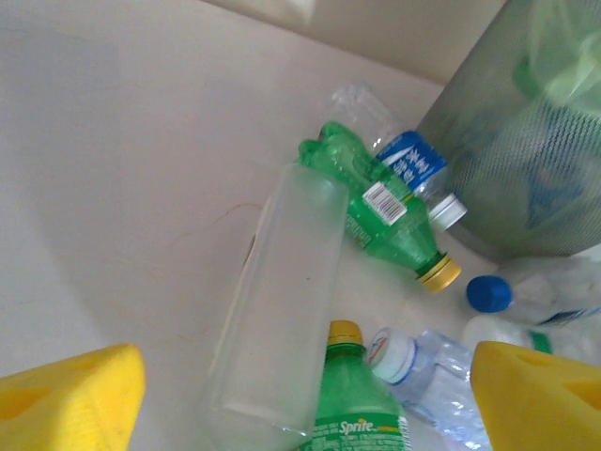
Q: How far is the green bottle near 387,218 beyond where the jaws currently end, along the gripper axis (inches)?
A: 6.9
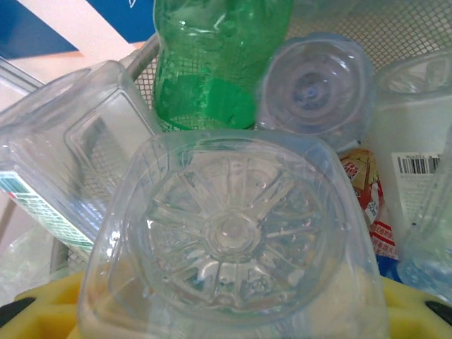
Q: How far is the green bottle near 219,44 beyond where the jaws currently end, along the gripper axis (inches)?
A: 2.4
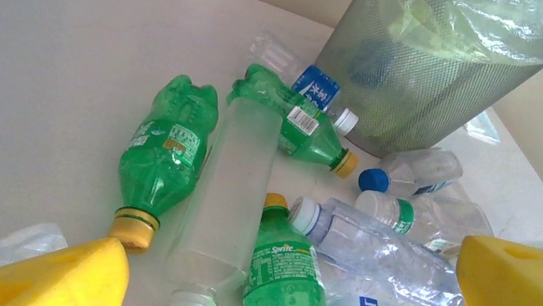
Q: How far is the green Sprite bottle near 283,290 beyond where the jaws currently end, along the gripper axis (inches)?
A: 4.3
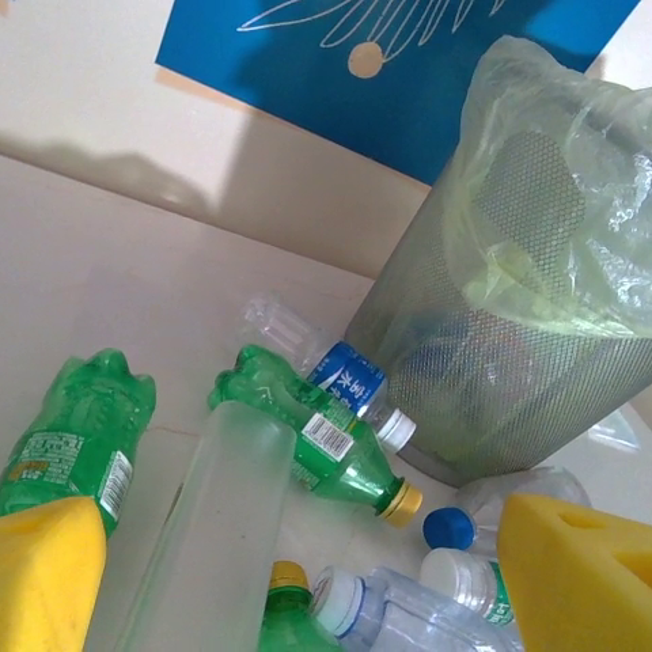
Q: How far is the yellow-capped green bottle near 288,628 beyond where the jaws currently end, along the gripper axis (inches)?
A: 3.8
